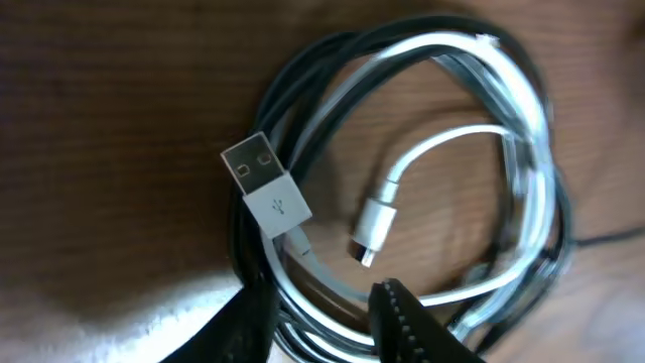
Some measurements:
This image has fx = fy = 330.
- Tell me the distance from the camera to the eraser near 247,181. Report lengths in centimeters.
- I'd need a view that shows the eraser, and this one doesn't.
